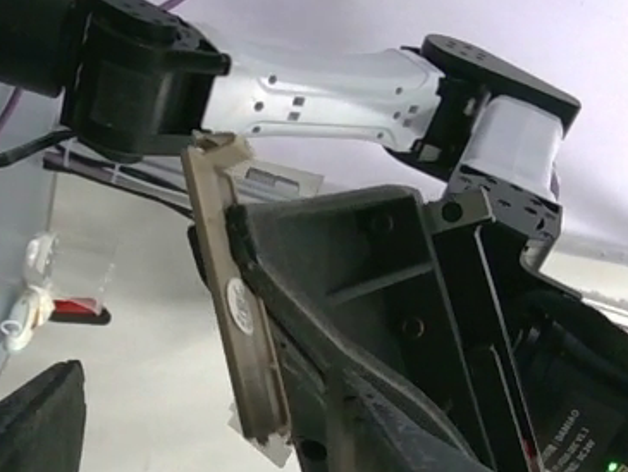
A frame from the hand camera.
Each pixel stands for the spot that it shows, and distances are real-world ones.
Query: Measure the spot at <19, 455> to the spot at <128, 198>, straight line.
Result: approximately 36.8 in
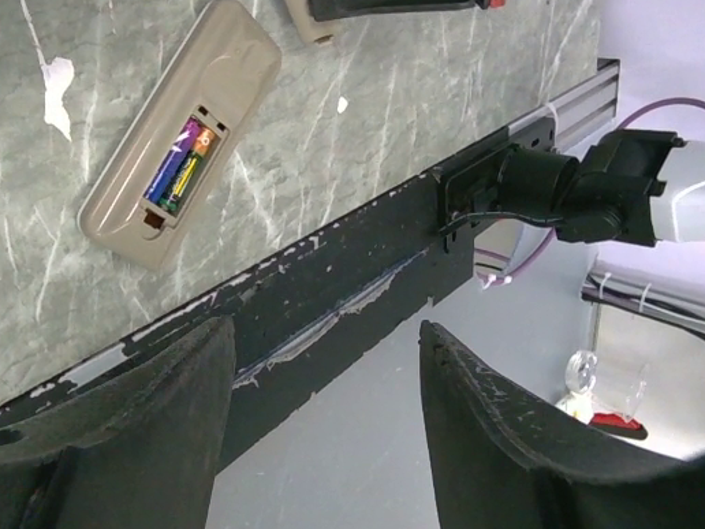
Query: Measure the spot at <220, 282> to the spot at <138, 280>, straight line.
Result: approximately 2.0 in
